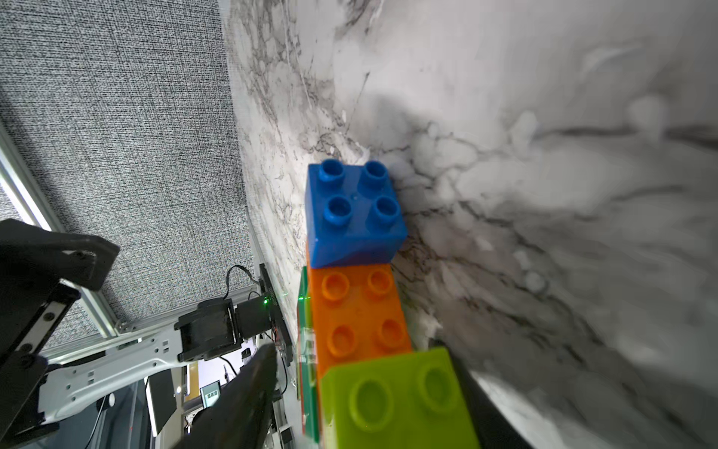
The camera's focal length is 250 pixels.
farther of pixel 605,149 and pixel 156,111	pixel 156,111
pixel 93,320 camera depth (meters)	0.640
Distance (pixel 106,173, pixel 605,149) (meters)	0.779
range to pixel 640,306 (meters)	0.045
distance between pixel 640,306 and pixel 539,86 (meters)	0.043
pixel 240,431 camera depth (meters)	0.066
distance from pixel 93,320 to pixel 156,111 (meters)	0.526
